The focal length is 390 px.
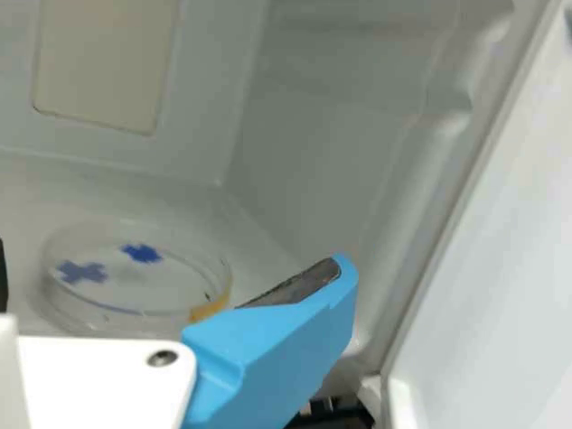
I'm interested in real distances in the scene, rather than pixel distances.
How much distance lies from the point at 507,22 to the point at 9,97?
0.396 m

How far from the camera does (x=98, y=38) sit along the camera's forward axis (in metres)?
0.371

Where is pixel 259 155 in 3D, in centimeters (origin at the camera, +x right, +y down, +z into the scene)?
(-2.6, -5.8, 39.0)

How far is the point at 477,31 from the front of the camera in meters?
0.190

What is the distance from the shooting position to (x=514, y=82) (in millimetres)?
175

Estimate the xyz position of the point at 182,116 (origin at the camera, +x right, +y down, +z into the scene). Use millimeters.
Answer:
(-109, -104, 419)

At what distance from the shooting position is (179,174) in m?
0.439

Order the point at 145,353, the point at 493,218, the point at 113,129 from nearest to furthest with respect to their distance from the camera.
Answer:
the point at 145,353
the point at 493,218
the point at 113,129

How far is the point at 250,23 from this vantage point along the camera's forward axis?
41.0 centimetres

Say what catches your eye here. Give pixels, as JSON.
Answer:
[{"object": "clear round petri dish", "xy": [164, 290]}]

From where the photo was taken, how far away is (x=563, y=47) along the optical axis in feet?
0.490

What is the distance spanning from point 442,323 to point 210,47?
347 millimetres

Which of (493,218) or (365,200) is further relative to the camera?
(365,200)

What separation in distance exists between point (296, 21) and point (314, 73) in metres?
0.069

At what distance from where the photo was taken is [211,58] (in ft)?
1.342

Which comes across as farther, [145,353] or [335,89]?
[335,89]

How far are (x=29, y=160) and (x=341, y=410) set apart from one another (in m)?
0.345

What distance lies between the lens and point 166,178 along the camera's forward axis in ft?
1.420
